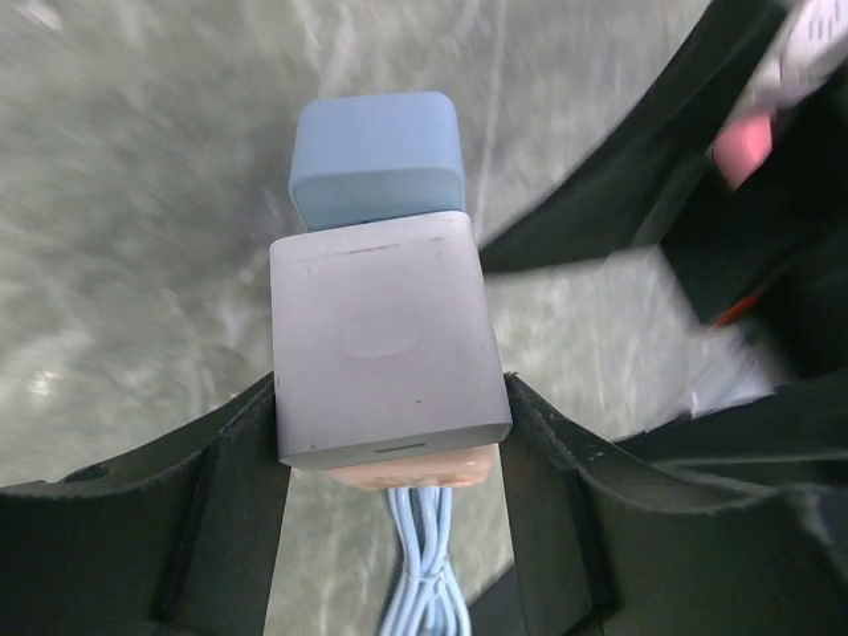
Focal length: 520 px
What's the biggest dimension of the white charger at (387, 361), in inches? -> 3.5 inches
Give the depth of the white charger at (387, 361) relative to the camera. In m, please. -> 0.117 meters
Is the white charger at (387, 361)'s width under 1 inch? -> nope
